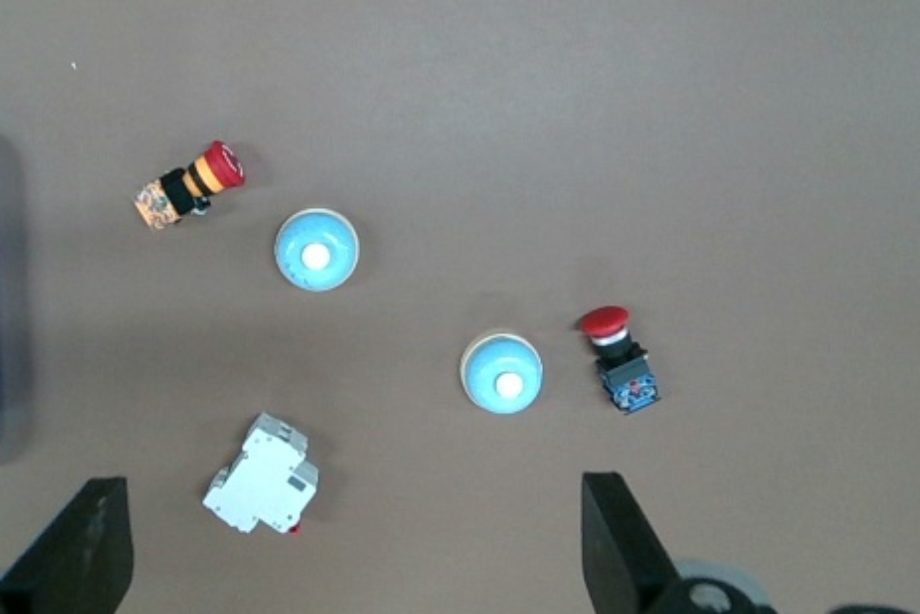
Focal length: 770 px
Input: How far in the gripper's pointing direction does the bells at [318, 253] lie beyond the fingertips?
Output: Approximately 40.0cm.
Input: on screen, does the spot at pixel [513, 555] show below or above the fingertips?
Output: The spot at pixel [513, 555] appears below the fingertips in the photo.
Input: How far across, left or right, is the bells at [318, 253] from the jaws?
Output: 4.9cm to the left or so.
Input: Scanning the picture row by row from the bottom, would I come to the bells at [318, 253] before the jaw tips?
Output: No.
